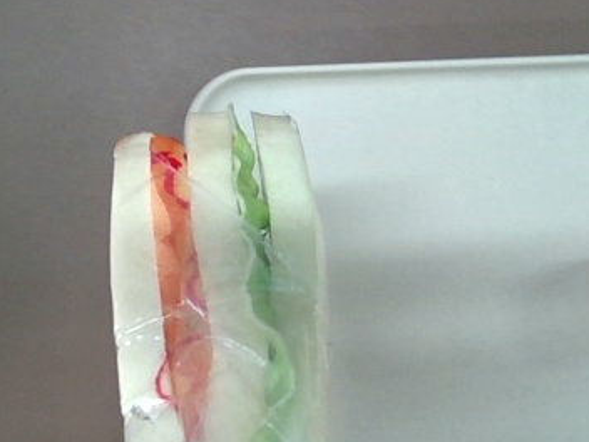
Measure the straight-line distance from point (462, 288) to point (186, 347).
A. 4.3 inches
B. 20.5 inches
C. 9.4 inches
C.
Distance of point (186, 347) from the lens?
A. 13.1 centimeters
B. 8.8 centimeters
A.
